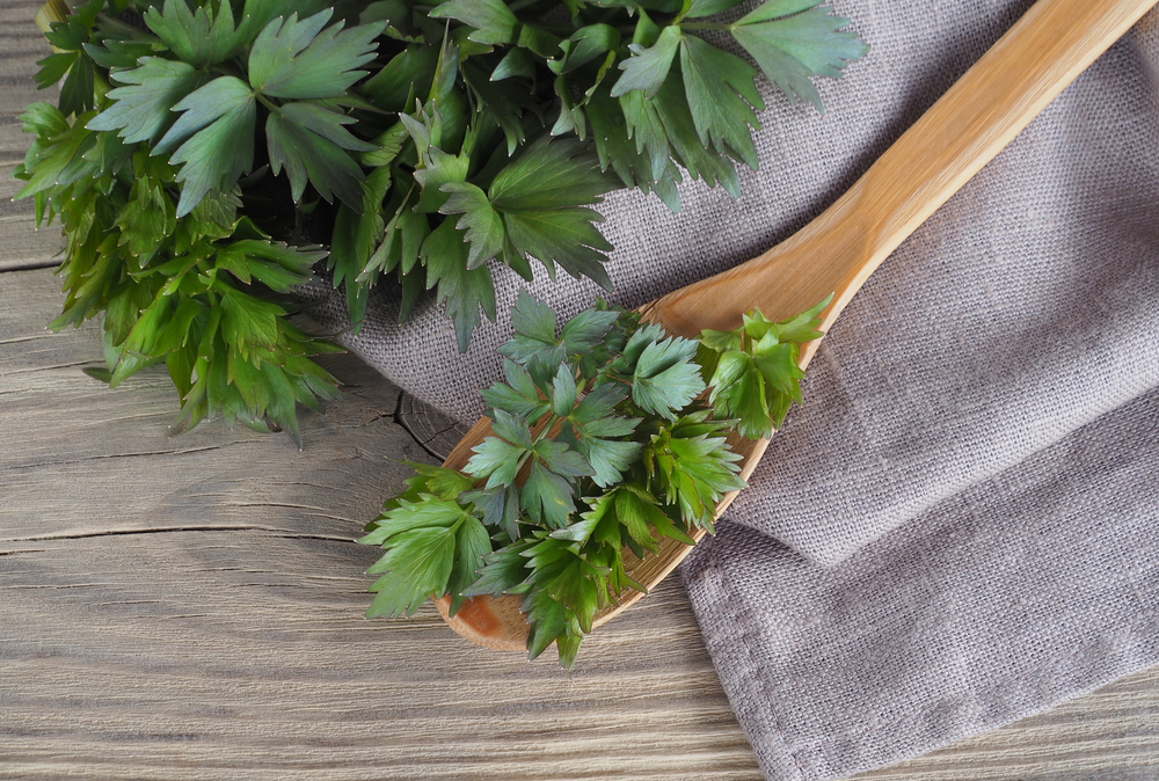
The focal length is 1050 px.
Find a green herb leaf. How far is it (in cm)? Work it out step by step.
Pixel: (310, 57)
Endpoints: (249, 67), (374, 45)
Apparent size = √((374 − 249)² + (67 − 45)²) = 127 px
True size ≈ 3.3 cm
Depth = focal length × true size ÷ apparent size = 1050 × 3.3 ÷ 127 = 27.3 cm
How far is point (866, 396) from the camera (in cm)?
34.9
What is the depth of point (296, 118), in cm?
27.9
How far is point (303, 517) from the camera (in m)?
0.365
